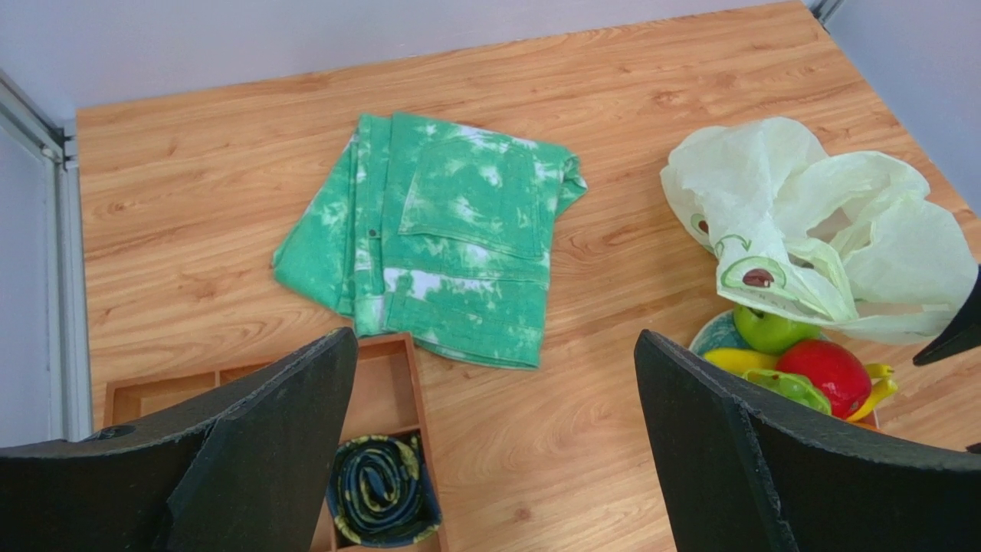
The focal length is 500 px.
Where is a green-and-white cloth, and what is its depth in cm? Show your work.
Pixel: (414, 250)
Edge pixels: (311, 203), (549, 262)
Span in pixels = √((549 − 311)² + (262 − 203)²) = 245 px
Real span ≈ 27.3 cm
Distance = focal length × real span / span in pixels = 500 × 27.3 / 245 = 55.7 cm
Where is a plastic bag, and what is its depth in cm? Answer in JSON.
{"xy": [846, 257], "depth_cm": 49.4}
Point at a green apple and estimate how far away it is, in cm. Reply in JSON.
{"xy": [771, 332], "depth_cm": 48.8}
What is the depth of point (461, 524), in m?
0.456
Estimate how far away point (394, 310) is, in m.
0.487
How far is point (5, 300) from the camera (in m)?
0.470
